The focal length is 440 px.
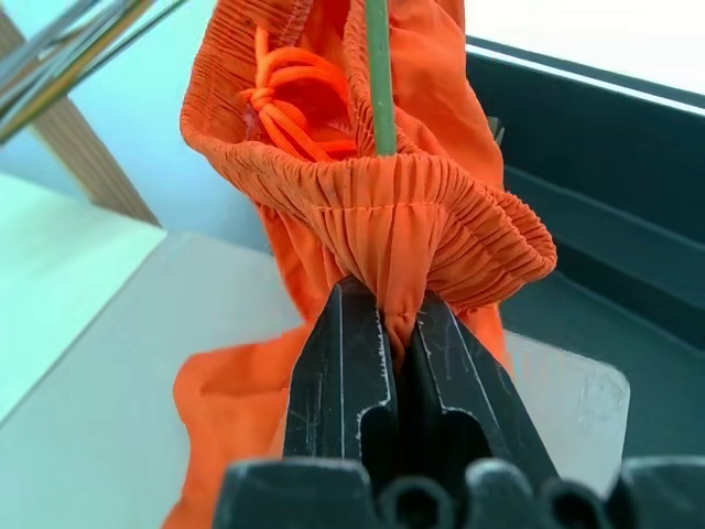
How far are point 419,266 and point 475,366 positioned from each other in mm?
18

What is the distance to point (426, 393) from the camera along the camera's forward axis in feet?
0.199

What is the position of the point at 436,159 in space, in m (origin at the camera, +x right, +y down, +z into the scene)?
(0.014, -0.017, 0.070)

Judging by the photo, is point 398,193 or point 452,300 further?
point 452,300

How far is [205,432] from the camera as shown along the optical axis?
0.251 metres

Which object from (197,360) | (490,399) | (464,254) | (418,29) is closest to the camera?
(490,399)

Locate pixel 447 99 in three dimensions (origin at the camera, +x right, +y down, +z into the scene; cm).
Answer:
(3.0, -4.9, 12.9)

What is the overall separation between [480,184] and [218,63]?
0.333 feet

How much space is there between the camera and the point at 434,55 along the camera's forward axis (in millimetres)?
127

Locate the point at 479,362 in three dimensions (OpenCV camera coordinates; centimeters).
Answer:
(2.0, 1.5, 6.5)

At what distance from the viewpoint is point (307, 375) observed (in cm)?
6.3

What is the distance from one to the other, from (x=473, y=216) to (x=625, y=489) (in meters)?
0.047

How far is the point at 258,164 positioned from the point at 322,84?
64mm

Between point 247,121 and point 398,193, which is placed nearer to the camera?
point 398,193

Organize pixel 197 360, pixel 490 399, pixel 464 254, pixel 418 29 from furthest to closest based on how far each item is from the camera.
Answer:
pixel 197 360 → pixel 418 29 → pixel 464 254 → pixel 490 399

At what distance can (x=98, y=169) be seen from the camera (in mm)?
461

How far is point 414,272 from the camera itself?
0.233 ft

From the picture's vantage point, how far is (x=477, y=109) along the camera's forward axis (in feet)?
0.436

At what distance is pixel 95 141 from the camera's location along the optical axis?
0.430m

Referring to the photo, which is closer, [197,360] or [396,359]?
[396,359]

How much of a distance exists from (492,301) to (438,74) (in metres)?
0.070

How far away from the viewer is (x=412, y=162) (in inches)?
2.72
